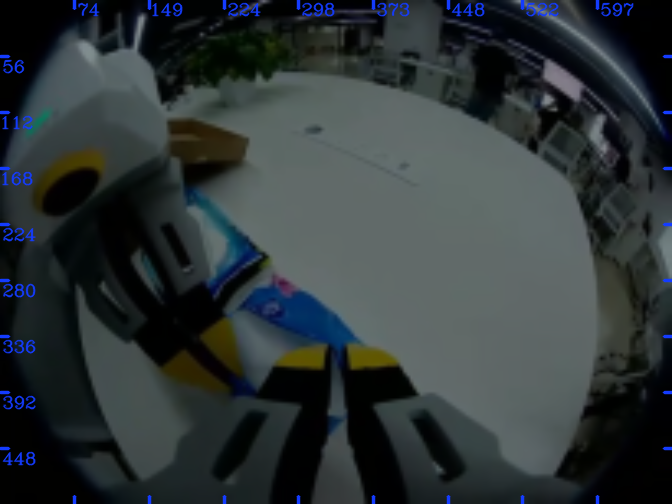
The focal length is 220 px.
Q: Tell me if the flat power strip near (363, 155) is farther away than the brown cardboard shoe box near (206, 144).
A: Yes
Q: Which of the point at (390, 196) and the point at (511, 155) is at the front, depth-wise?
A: point at (390, 196)
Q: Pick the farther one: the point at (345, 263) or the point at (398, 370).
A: point at (345, 263)
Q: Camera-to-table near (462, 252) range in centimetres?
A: 24.0
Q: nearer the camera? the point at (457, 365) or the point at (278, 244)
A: point at (457, 365)
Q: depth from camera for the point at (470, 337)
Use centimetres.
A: 17.9
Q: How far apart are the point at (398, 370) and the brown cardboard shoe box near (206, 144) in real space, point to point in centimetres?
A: 33.7
